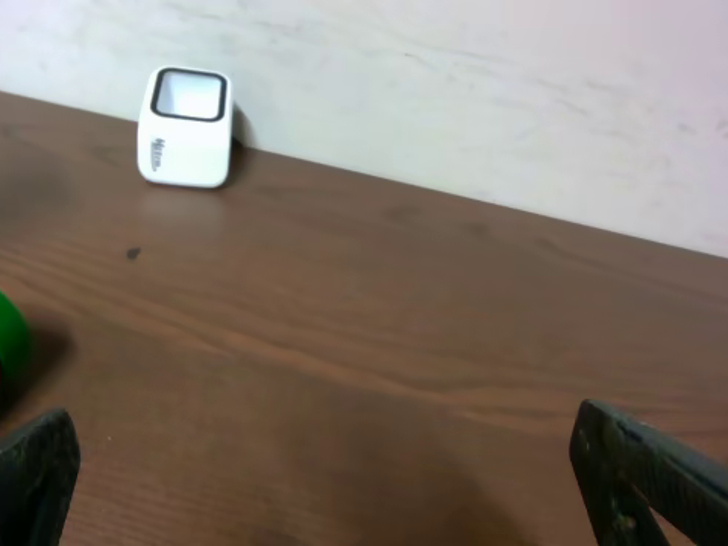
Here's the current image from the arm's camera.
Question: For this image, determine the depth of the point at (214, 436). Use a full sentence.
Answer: From the viewpoint of this photo, the point at (214, 436) is 26.0cm away.

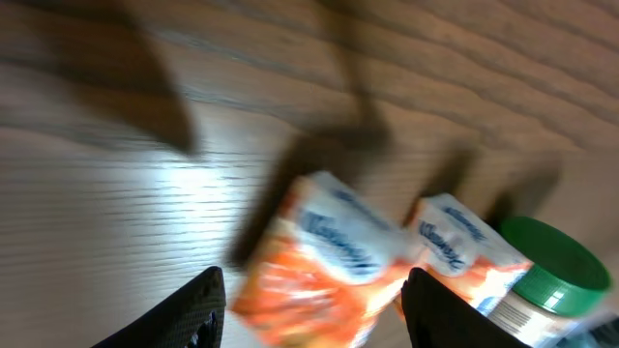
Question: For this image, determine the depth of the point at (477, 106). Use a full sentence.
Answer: From the viewpoint of this photo, the point at (477, 106) is 14.7cm away.

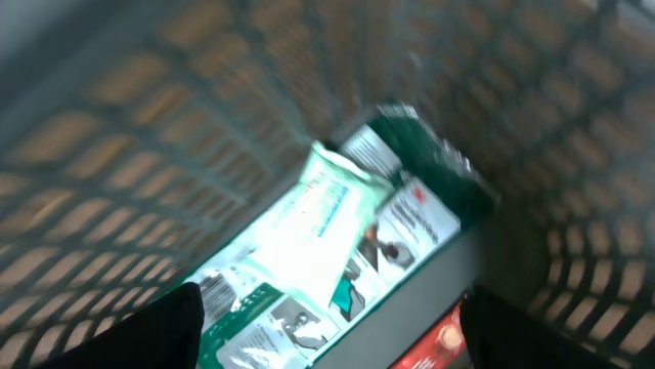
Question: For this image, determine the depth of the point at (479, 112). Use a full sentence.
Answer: From the viewpoint of this photo, the point at (479, 112) is 25.6cm away.

